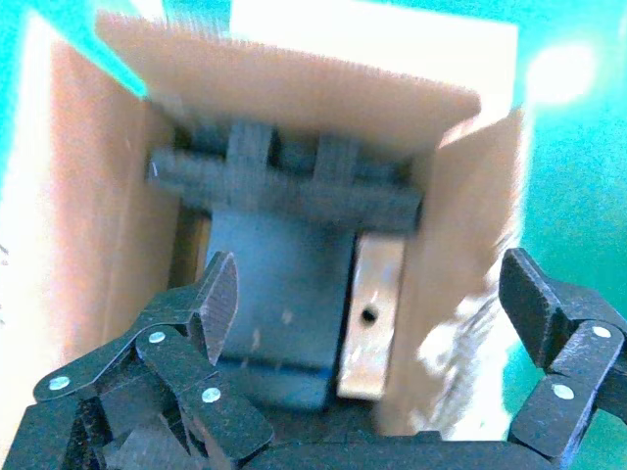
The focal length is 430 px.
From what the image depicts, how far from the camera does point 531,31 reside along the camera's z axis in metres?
0.42

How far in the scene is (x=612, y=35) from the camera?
42.0cm

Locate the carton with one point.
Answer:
(81, 195)

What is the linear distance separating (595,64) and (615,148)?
0.297ft

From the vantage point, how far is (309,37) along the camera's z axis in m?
0.41

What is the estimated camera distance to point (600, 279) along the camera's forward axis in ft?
1.46

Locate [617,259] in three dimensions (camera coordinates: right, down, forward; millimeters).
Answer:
(334, 27, 443)

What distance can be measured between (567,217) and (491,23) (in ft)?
0.71

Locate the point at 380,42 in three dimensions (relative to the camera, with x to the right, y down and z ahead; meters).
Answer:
(0.066, -0.188, 0.414)

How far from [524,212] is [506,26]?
189mm

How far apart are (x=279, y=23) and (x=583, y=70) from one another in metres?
0.31

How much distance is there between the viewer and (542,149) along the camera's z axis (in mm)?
428

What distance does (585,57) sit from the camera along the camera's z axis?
421 mm

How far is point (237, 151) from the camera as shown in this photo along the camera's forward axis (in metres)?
0.32

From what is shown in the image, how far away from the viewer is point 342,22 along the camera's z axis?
411mm
